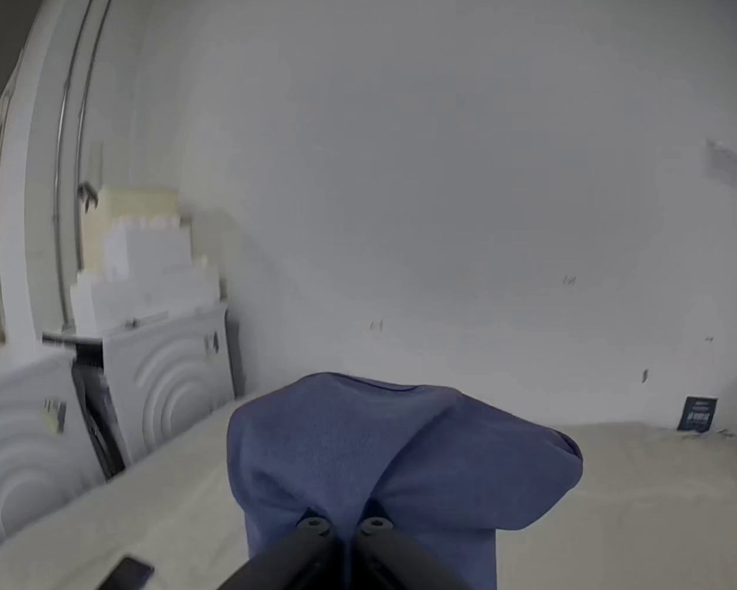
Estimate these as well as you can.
At what distance from the camera does the spot at (452, 314) appear? I need it in cm. A rough figure will do.
109 centimeters.

Along the viewing direction, how far away is the spot at (307, 225)? I need it in cm. A rough figure will do.
123 centimeters.

Please compare the spot at (576, 280) and the spot at (369, 243) and say which is nearer to the camera.
The spot at (576, 280).

What's the depth of the spot at (298, 238) in this frame? I need it in cm. A rough figure will do.
125 centimeters.

